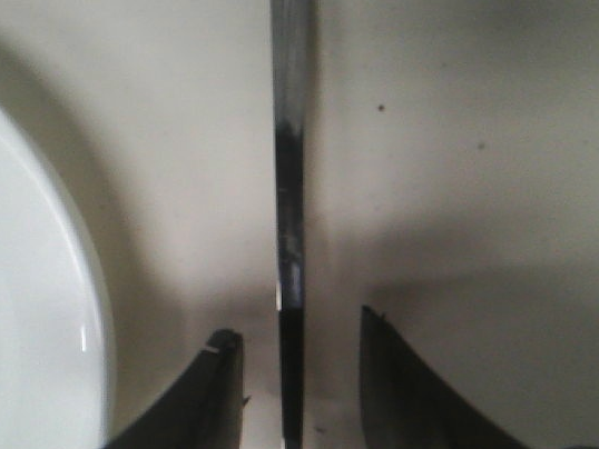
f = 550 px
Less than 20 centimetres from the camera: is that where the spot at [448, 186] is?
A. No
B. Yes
B
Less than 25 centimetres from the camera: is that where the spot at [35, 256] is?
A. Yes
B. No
A
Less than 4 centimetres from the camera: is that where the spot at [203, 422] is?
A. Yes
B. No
B
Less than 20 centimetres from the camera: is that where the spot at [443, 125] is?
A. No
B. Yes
B
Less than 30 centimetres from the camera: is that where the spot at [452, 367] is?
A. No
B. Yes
B
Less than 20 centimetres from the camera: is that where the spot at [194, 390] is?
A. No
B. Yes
B
